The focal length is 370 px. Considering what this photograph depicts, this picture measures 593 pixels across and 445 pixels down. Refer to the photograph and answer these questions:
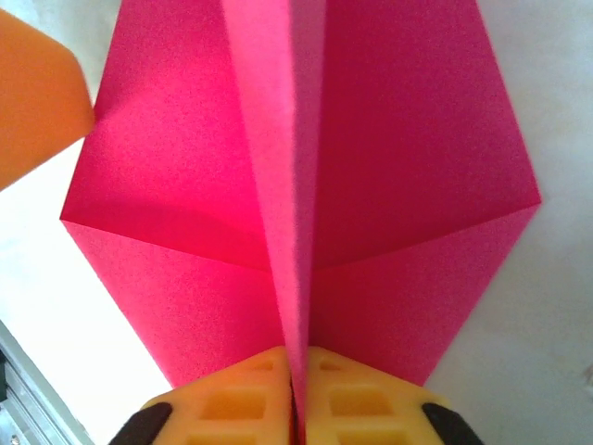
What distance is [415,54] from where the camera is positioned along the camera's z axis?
6.2cm

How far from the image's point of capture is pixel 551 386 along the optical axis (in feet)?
0.217

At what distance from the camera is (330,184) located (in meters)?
0.071

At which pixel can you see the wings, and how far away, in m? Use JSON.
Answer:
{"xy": [408, 167], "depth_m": 0.067}

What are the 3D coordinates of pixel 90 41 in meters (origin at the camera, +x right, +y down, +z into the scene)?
(-0.066, -0.060, 0.116)

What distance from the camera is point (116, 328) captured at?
15.4 centimetres

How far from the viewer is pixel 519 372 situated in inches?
2.71

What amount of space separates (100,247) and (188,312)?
0.98 inches

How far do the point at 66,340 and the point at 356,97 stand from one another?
0.197 metres

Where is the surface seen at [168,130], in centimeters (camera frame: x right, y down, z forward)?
(-2.7, -2.0, 7.5)

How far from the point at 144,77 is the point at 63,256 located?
12.7cm

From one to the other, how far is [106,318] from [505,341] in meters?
0.152

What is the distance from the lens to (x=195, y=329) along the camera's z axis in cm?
8.6

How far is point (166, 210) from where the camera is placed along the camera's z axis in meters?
0.080

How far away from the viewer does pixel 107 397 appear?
177 millimetres
